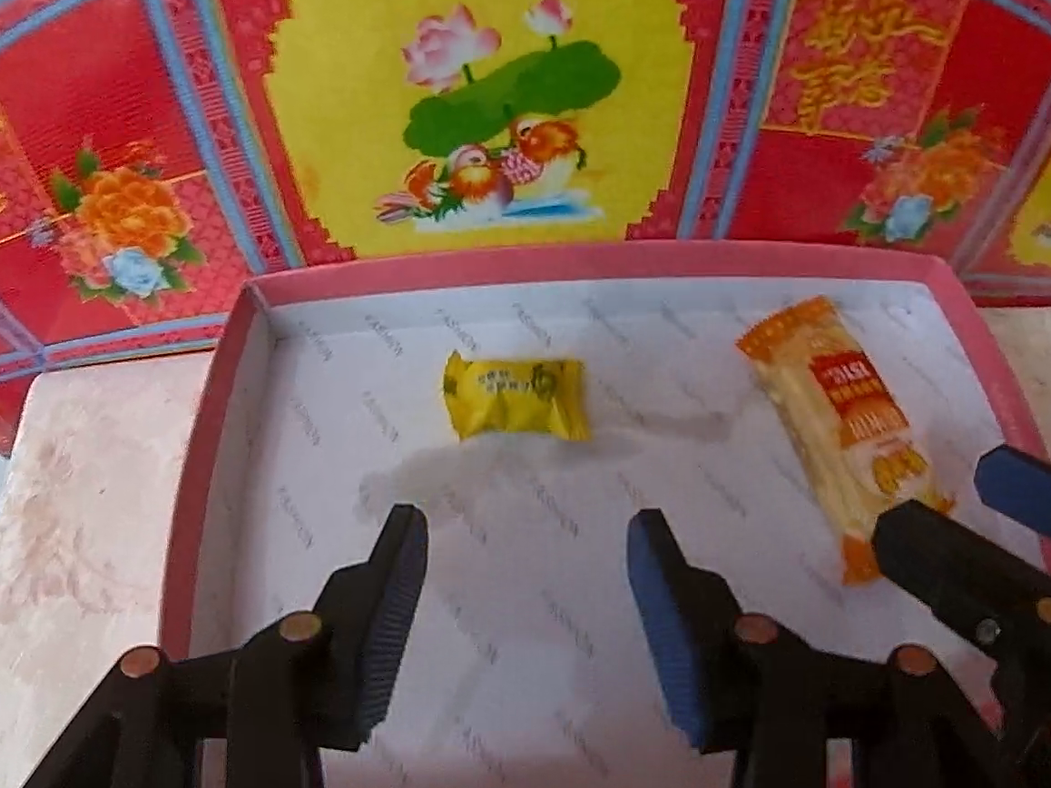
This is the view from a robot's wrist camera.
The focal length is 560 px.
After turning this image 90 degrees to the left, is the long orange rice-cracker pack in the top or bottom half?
top

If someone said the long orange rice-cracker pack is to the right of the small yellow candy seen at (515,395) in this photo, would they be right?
yes

